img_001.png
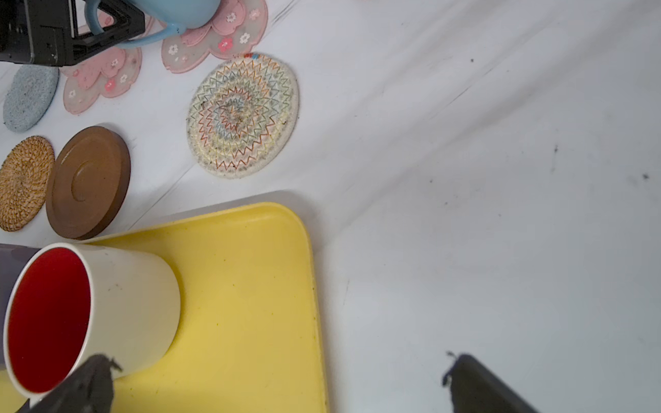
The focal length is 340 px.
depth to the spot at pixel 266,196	10.1 in
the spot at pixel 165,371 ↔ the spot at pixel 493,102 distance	11.2 in
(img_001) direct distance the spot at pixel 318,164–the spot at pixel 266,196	1.8 in
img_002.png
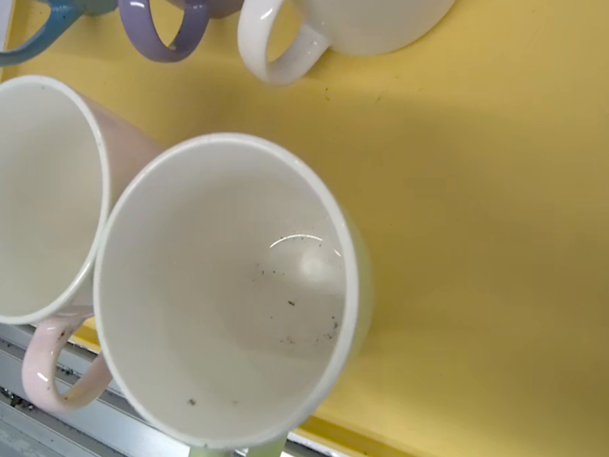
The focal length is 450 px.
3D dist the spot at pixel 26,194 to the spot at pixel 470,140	7.7 in
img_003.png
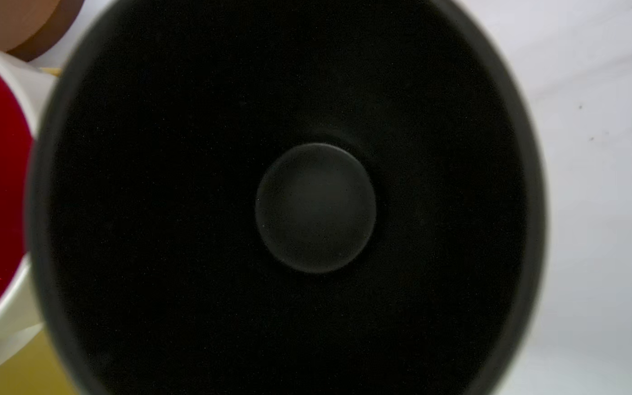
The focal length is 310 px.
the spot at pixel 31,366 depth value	6.3 in
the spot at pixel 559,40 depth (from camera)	5.9 in
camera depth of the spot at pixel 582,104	5.8 in
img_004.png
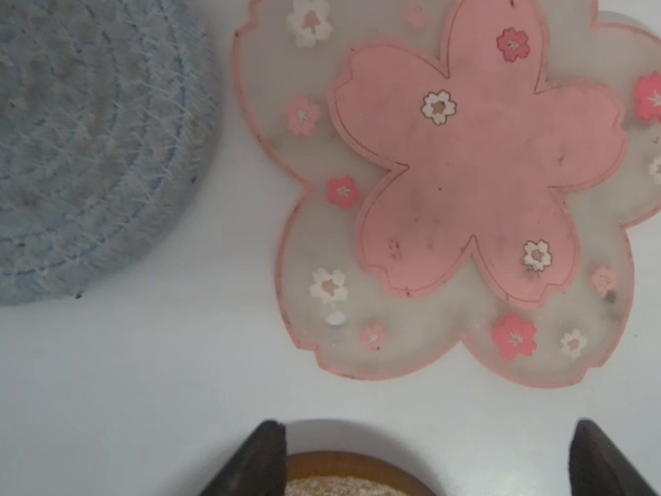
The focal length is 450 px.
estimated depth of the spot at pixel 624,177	5.4 in
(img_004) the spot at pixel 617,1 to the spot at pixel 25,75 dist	7.0 in
